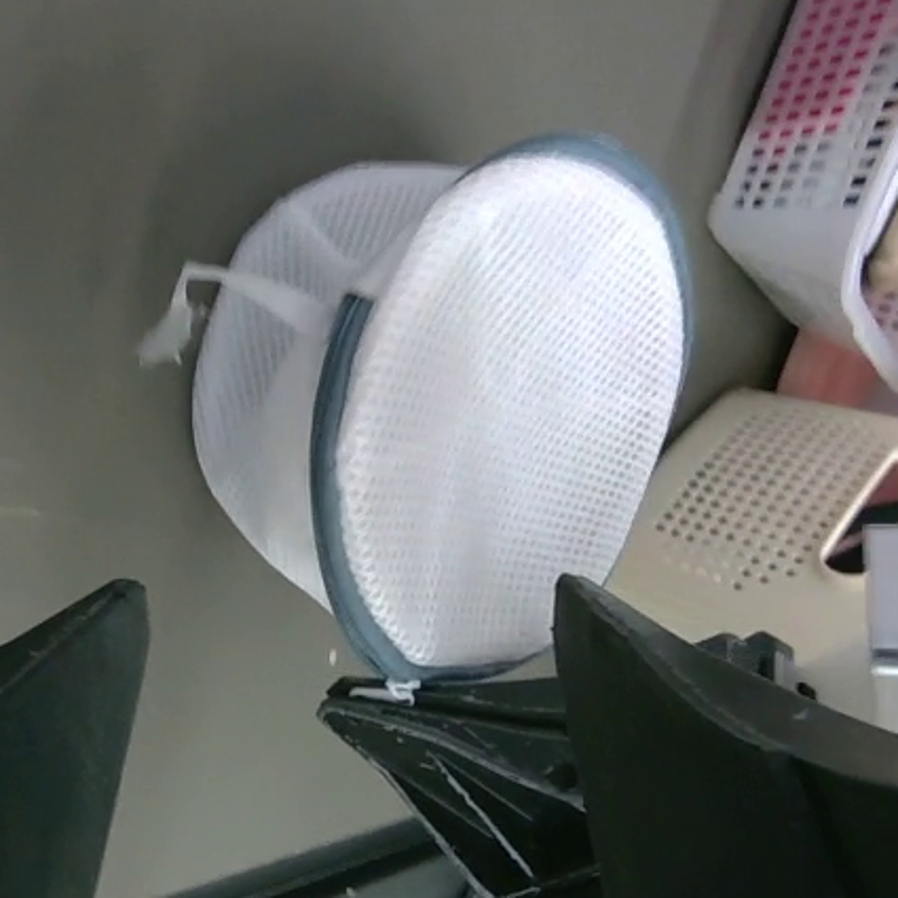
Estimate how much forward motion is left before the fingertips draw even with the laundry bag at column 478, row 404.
Along the tool axis, the laundry bag at column 478, row 404 sits beyond the tool tip by 8.9 cm.
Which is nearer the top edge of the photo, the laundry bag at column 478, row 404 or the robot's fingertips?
The laundry bag at column 478, row 404 is nearer the top of the photo than the robot's fingertips.
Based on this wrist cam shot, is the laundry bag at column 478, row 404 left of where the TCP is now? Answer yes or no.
no
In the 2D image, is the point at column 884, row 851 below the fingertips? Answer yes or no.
Yes.
